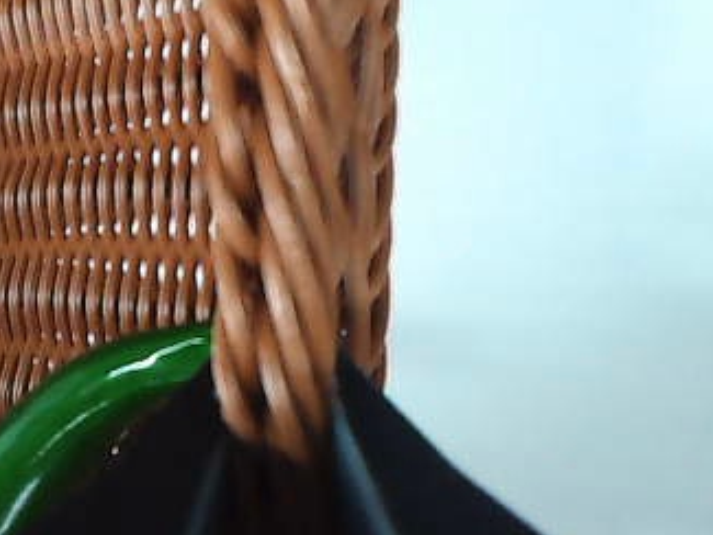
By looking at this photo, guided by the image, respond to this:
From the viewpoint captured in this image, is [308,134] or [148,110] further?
[148,110]

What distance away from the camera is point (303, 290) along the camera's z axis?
0.108 meters

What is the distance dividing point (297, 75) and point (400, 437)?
0.040m

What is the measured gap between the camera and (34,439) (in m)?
0.171

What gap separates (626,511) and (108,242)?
6.69 inches

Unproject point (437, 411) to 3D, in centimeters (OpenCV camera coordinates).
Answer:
(2.6, 4.6, 32.9)

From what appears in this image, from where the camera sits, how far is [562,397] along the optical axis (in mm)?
313

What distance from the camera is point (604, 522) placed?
298mm

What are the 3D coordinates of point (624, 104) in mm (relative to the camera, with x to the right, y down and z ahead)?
(88, -55, 333)

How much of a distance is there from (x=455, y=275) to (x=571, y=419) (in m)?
0.061

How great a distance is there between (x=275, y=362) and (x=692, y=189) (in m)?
0.238

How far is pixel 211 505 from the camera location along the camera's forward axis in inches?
3.82

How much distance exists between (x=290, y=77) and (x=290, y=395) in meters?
0.035

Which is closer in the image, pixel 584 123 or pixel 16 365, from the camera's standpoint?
pixel 16 365

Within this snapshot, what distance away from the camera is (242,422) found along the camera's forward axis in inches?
4.30

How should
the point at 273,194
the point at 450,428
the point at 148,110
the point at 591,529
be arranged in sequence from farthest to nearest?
1. the point at 450,428
2. the point at 591,529
3. the point at 148,110
4. the point at 273,194

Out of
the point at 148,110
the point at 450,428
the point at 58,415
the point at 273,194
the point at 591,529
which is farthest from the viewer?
the point at 450,428

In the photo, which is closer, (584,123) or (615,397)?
(615,397)

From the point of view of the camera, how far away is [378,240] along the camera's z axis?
14.3 cm

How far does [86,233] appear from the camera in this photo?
223mm

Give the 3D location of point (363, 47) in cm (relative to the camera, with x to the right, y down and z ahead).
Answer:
(0.1, -3.0, 13.4)

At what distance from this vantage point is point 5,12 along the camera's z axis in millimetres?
239
